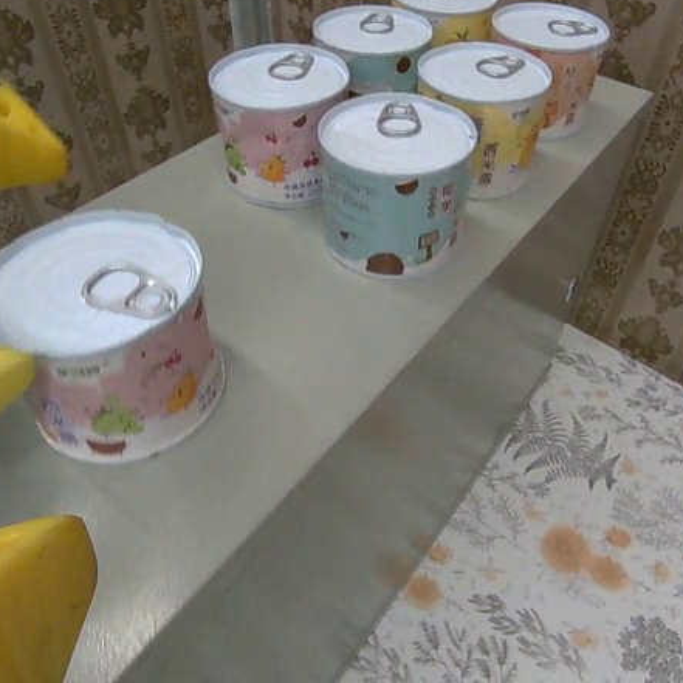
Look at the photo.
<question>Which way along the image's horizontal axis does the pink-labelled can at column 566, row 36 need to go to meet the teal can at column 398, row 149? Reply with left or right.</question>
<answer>left</answer>
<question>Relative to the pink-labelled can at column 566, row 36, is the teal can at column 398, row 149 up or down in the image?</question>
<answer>down</answer>
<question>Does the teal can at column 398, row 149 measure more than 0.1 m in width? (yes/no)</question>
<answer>no</answer>
